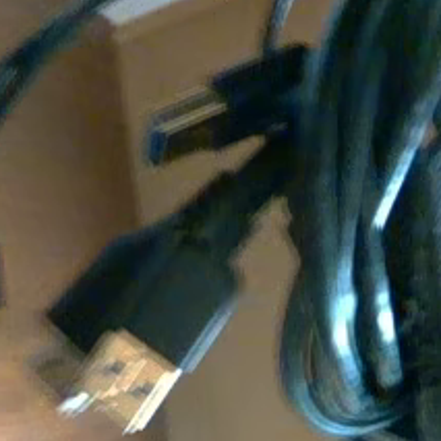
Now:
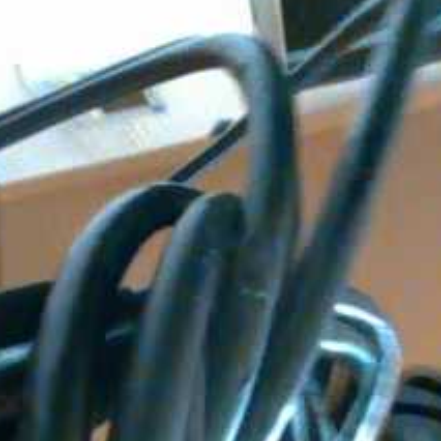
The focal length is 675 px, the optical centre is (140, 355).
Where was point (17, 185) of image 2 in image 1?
[134, 23]
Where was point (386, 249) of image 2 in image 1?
out of view
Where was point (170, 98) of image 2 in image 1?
out of view
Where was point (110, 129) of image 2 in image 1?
out of view
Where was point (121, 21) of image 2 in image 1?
out of view
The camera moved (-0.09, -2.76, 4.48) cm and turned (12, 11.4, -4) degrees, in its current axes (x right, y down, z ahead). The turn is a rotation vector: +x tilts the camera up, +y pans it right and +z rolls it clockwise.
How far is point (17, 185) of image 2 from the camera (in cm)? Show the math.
In image 1: (134, 23)
Lens distortion: small
Corrected for the turn = (134, 23) rotated by (-12, -11.4, 4) degrees = (20, 176)
Shift in y = 176 - 185 = -9 px, too small to triangulate
Depth ≈ 92.4 cm
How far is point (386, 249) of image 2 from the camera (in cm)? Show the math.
In image 1: out of view, so can't triangulate
Depth ≈ 75.4 cm
